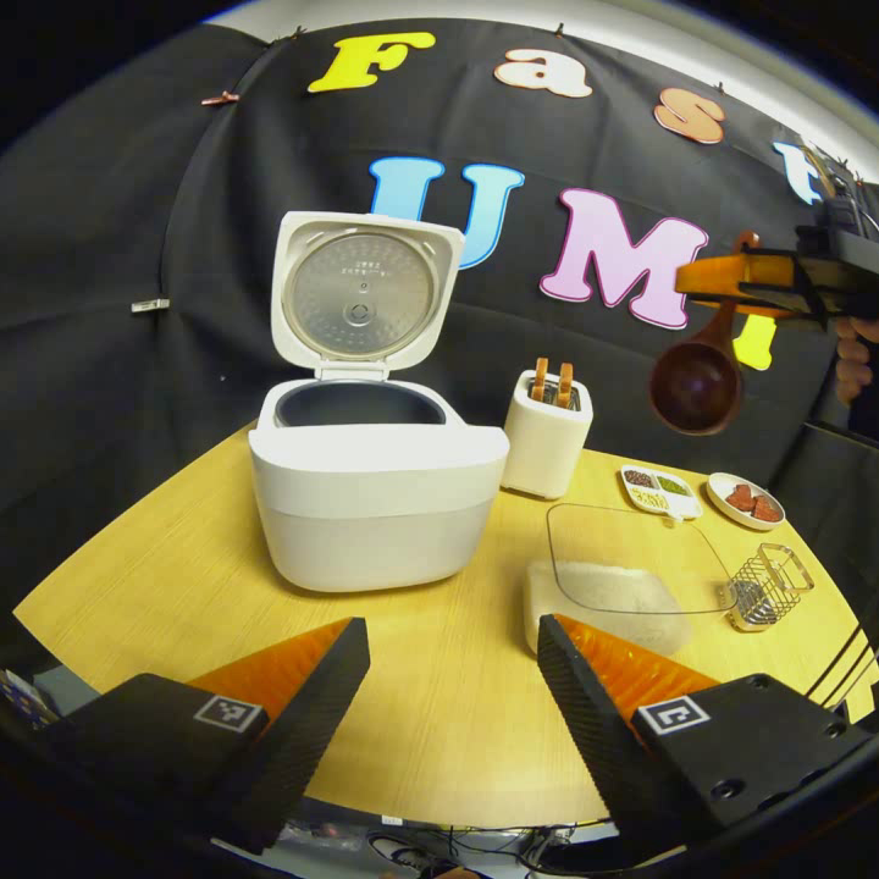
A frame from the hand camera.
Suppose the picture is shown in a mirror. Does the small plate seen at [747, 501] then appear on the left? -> yes
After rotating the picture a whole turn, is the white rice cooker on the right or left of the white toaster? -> left
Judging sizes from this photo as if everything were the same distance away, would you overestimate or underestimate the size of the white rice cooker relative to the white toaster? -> overestimate
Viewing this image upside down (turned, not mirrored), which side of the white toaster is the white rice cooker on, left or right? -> right
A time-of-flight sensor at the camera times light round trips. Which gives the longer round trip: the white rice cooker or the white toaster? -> the white toaster
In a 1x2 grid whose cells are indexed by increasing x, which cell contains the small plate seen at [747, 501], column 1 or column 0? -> column 1
